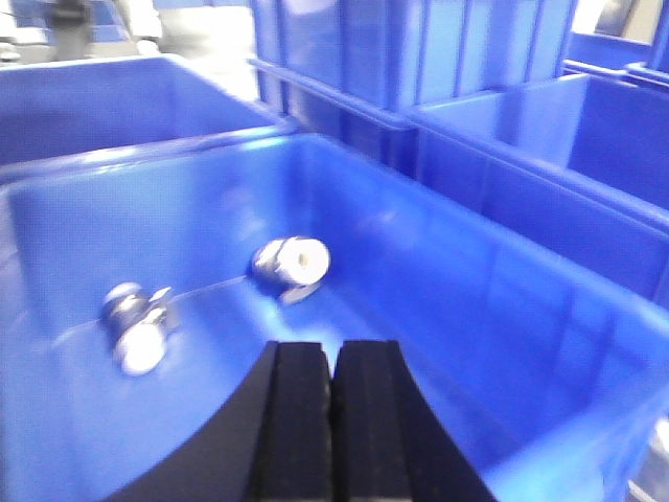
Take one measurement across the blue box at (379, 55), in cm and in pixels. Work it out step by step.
Physical span ≈ 47.1 cm
Edges: (258, 55), (563, 55)
Apparent span = 563 - 258 = 305 px
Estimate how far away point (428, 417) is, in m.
0.09
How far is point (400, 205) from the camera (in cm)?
47.2
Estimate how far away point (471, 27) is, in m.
0.64
